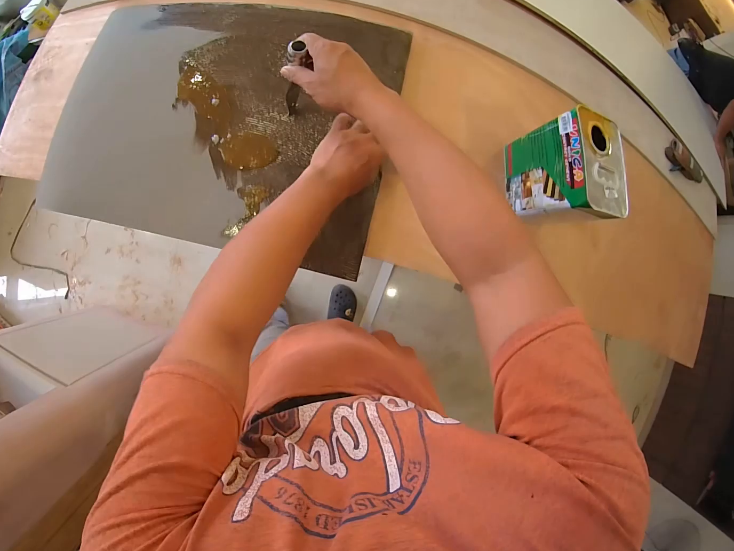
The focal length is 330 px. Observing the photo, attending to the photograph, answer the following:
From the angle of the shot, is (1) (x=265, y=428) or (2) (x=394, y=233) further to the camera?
(2) (x=394, y=233)

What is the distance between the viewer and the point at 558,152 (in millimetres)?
428

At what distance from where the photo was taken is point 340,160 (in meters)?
0.386

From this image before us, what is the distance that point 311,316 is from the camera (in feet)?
4.012

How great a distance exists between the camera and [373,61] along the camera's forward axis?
51.4 cm

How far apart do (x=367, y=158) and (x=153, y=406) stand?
356 mm

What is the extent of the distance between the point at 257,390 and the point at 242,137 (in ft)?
1.297

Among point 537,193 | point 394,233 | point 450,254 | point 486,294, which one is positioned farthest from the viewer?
point 394,233

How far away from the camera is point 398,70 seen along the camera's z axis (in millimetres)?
522

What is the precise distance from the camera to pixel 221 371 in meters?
0.223

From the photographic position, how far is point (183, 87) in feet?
1.492

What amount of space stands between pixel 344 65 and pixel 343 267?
311mm

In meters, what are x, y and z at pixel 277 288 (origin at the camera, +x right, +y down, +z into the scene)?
(-0.085, 0.012, 0.308)

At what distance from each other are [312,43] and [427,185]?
0.692 feet

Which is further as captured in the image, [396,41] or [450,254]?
[396,41]

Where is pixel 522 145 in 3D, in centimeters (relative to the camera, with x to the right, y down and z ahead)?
(28.9, -23.5, 51.9)

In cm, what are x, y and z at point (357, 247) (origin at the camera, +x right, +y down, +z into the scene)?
(-1.4, -4.5, 52.3)

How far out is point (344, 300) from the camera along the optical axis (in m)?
1.267

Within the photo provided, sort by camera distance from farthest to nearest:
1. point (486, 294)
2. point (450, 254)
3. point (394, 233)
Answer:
1. point (394, 233)
2. point (450, 254)
3. point (486, 294)

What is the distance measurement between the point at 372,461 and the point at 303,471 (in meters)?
0.068

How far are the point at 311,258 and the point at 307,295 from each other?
2.594 ft

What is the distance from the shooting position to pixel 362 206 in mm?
508
